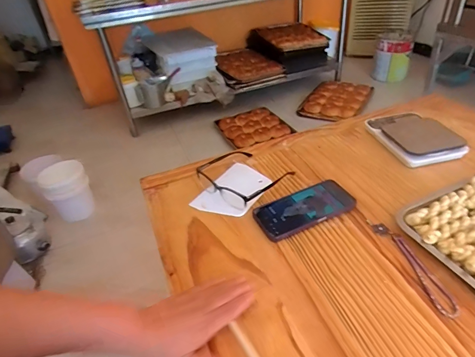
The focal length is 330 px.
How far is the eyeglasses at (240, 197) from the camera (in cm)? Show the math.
Edge pixels: (196, 168), (294, 173)
Real size across the view ≈ 18.7 cm
Apparent size = √((294 − 196)² + (173 − 168)²) = 98 px
Depth = focal length × real size ÷ apparent size = 330 × 18.7 ÷ 98 = 63.0 cm
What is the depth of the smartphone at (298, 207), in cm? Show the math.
Edge pixels: (260, 227), (346, 190)
Real size across the view ≈ 15.6 cm
Apparent size = √((346 − 260)² + (227 − 190)²) = 94 px
Depth = focal length × real size ÷ apparent size = 330 × 15.6 ÷ 94 = 54.8 cm
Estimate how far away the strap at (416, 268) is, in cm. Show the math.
Edge pixels: (378, 223), (456, 317)
Real size across the view ≈ 16.8 cm
Apparent size = √((456 − 378)² + (317 − 223)²) = 122 px
Depth = focal length × real size ÷ apparent size = 330 × 16.8 ÷ 122 = 45.4 cm
